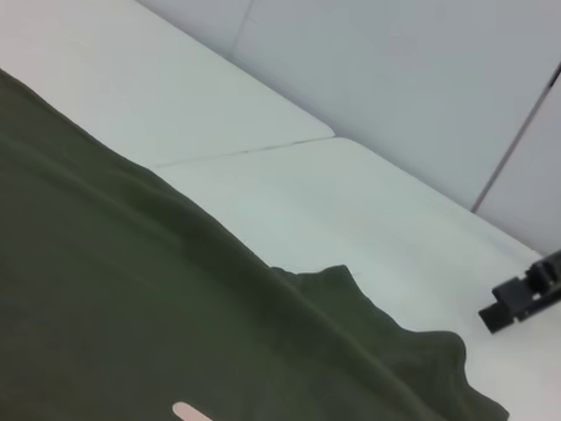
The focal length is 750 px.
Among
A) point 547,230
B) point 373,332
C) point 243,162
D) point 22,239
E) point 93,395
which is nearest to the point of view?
point 93,395

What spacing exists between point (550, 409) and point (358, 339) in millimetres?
154

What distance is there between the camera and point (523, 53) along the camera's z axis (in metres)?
0.815

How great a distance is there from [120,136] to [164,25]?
405 mm

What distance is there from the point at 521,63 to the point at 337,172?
22.8 cm

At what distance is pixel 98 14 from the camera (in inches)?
36.43

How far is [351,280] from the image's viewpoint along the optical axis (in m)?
0.588

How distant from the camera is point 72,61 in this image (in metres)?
0.756

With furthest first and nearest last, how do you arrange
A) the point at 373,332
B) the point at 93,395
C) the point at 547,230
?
the point at 547,230
the point at 373,332
the point at 93,395

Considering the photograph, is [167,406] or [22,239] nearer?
[167,406]

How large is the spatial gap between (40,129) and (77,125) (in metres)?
0.043

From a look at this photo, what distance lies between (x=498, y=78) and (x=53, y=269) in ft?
1.857

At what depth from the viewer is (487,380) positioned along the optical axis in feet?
1.809

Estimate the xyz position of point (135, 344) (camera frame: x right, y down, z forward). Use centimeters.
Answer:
(-8.1, 7.5, 41.8)

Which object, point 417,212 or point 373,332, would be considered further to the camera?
point 417,212

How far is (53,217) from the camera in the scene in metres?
0.490

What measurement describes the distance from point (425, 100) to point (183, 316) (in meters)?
0.513

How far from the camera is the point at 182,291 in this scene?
481 mm

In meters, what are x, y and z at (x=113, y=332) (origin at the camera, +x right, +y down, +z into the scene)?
(-0.093, 0.068, 0.419)

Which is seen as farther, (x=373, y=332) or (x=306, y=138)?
(x=306, y=138)

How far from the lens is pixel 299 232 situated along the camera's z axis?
0.635m

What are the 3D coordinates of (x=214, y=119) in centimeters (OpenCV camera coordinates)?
(-6.9, -9.6, 78.4)

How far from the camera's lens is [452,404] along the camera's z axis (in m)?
0.490
